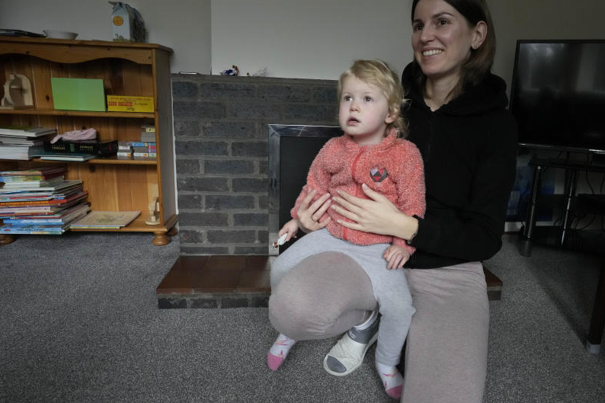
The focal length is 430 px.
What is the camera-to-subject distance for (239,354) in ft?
4.64

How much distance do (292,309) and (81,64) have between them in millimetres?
2219

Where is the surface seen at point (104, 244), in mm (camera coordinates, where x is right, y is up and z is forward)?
(-1120, -242, 2415)

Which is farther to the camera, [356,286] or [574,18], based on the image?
[574,18]

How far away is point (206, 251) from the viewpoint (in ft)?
6.72

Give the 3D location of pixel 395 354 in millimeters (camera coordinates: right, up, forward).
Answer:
(259, -426, 1180)

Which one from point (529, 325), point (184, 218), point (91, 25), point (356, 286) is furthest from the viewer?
point (91, 25)

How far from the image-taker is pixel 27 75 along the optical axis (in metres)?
2.52

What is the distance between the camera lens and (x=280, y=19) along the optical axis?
2.20m

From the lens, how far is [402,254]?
110 centimetres

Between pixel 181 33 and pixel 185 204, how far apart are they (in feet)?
3.68

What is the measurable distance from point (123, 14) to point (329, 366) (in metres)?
2.03

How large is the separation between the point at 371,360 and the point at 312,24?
5.44 feet

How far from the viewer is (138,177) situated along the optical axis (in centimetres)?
272

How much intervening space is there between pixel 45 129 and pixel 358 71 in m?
2.06

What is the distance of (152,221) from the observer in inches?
99.0

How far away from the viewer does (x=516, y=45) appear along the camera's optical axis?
2374mm

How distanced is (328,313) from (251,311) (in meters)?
0.72

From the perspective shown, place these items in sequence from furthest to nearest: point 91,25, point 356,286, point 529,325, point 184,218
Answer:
point 91,25 → point 184,218 → point 529,325 → point 356,286

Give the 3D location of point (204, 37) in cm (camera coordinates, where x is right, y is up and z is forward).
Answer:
(-57, 95, 252)

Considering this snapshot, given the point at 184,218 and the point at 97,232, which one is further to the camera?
the point at 97,232

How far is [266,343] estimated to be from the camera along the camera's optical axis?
147 centimetres

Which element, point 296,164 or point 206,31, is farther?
point 206,31
